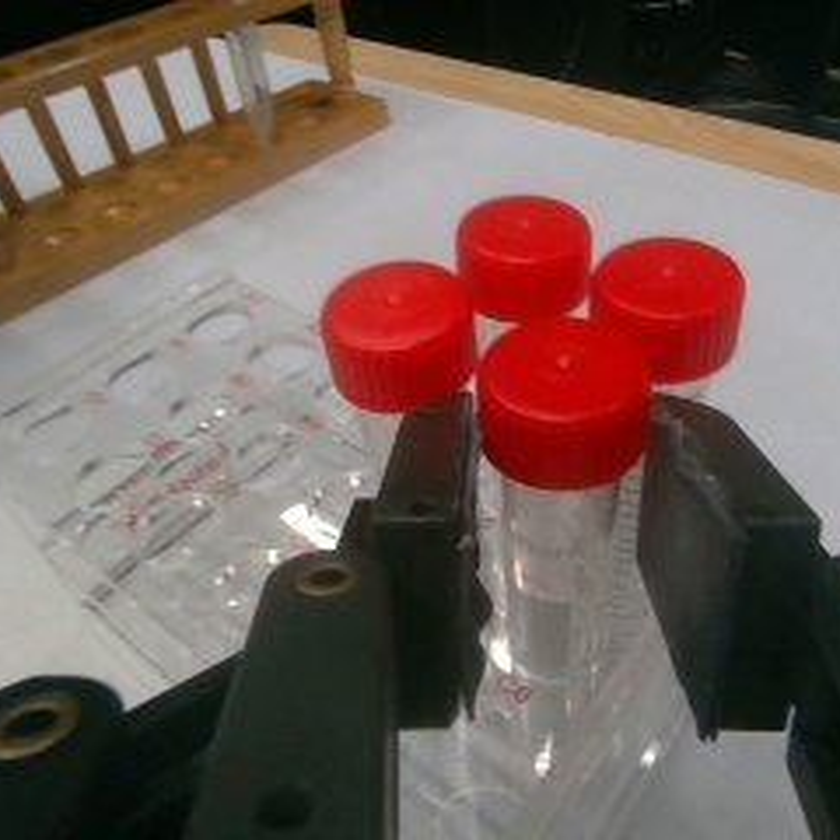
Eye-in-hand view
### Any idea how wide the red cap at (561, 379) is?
0.7 inches

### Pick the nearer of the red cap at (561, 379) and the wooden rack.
The red cap

